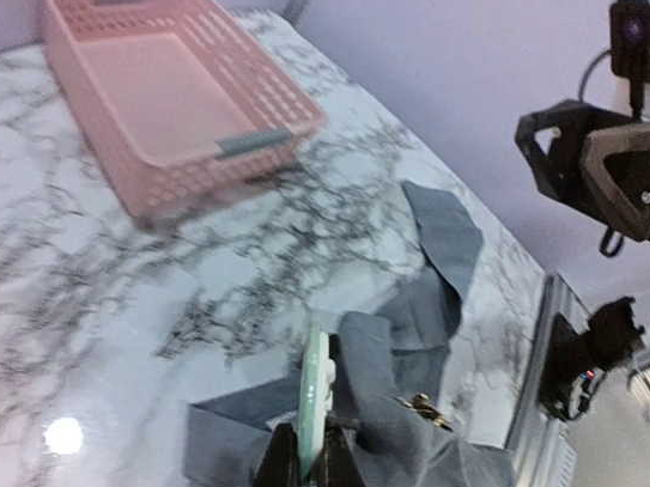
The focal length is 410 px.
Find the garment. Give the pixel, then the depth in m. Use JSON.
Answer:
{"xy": [441, 466], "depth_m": 0.279}

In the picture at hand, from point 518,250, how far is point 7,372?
689 mm

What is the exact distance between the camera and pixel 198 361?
28.6 centimetres

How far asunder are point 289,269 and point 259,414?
14.0 centimetres

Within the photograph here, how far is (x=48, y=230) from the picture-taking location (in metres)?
0.274

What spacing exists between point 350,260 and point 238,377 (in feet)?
0.585

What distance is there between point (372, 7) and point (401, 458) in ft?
2.332

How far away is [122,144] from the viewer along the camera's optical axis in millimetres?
274

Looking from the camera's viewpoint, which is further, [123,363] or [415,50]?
[415,50]

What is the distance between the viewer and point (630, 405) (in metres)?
0.611

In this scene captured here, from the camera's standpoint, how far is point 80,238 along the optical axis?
28.6cm

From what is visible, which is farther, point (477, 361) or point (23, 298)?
point (477, 361)

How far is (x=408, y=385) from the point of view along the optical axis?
36.6 cm

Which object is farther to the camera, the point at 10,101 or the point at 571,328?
the point at 571,328

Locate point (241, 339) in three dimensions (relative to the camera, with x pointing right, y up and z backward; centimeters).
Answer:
(-6.6, -7.7, -31.5)

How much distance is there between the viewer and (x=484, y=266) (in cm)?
55.1

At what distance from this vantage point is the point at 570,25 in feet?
1.615

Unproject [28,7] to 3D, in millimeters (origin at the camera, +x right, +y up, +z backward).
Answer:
(-325, 259, -313)
